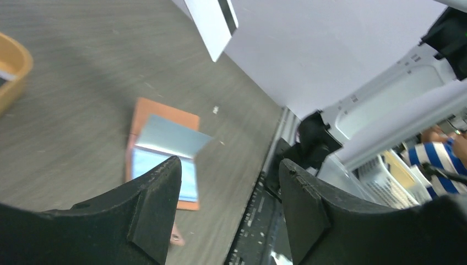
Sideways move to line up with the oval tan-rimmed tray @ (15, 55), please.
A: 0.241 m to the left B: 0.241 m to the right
A: 0.241 m to the left
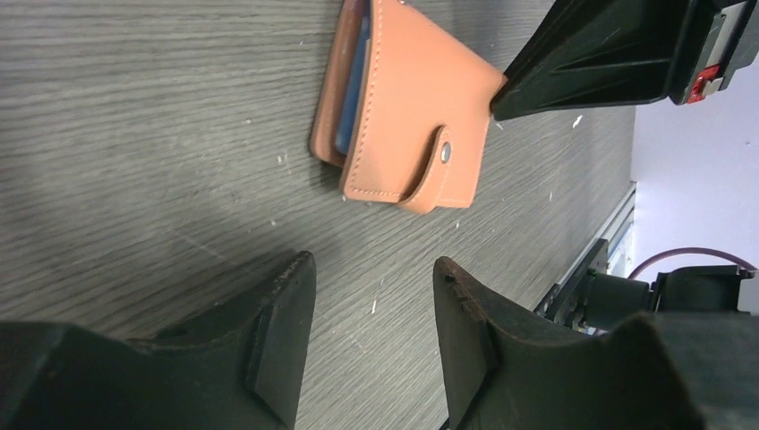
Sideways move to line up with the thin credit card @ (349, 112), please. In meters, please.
0.009 m to the left
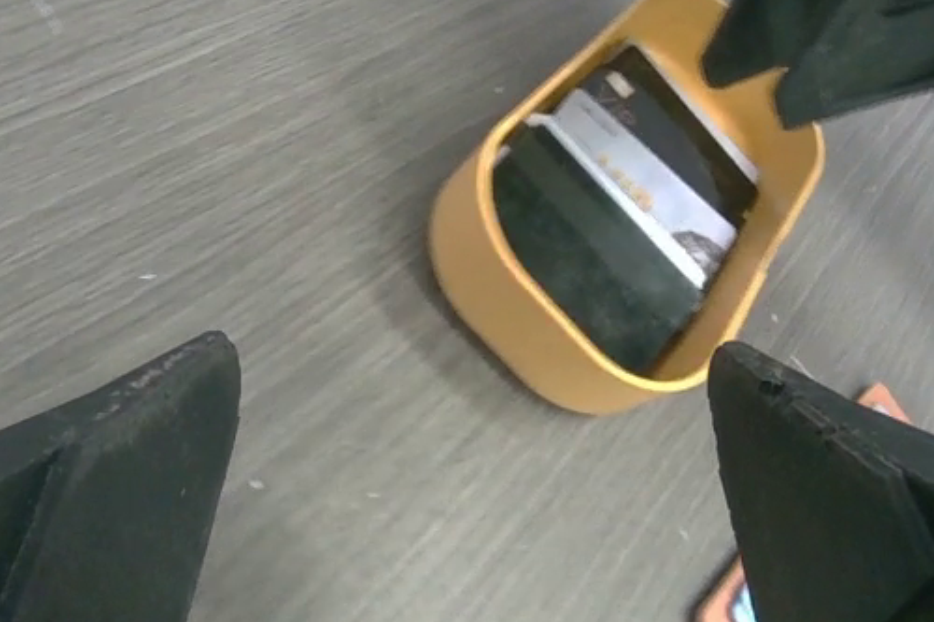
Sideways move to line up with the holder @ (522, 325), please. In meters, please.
0.013 m to the right
